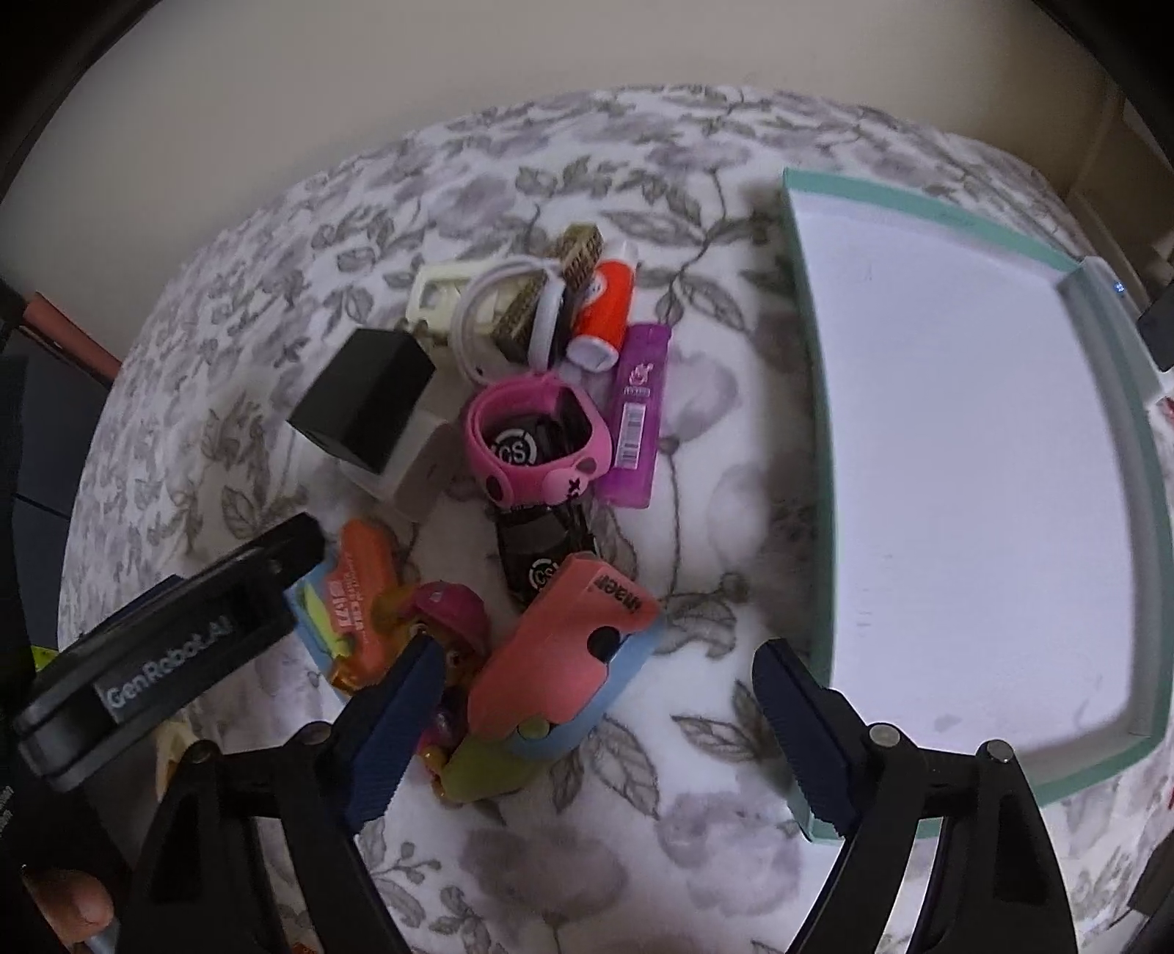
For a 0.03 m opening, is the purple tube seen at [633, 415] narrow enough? yes
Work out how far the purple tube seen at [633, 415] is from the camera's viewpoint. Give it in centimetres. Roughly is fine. Measured from the camera, the purple tube seen at [633, 415] is 16 cm away.
